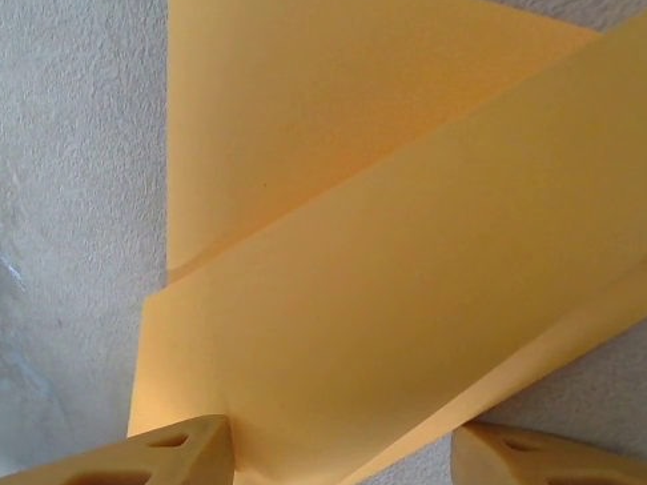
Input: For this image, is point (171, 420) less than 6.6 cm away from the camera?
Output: no
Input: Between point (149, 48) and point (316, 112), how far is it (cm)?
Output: 3.0
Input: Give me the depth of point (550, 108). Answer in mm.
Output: 55
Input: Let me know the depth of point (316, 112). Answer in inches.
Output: 2.8
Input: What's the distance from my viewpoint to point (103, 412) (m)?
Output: 0.148
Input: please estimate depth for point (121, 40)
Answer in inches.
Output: 3.2
